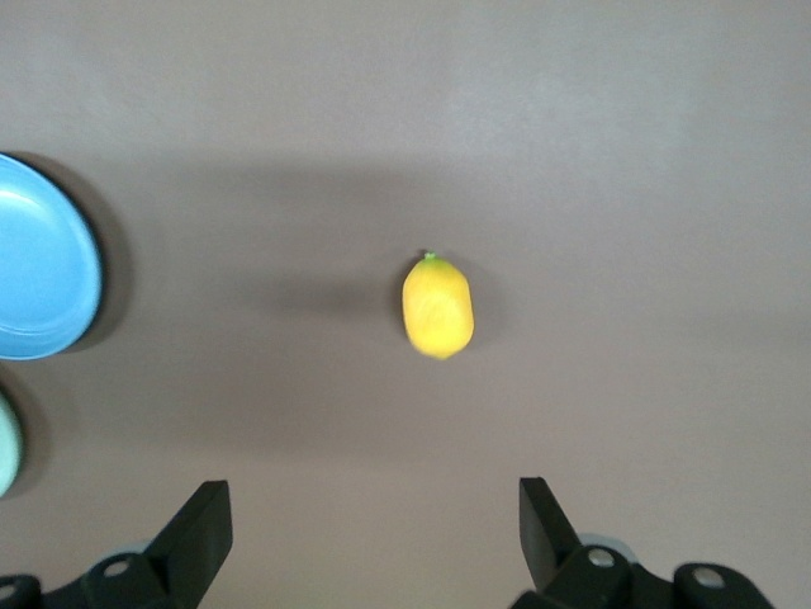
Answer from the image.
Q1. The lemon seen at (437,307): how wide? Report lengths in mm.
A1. The physical width of the lemon seen at (437,307) comes out to 57 millimeters.

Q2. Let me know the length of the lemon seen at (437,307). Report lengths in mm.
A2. Measured end to end, the lemon seen at (437,307) is approximately 86 millimeters.

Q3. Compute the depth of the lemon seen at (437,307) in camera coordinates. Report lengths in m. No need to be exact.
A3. The lemon seen at (437,307) appears at a camera distance of 0.40 meters.

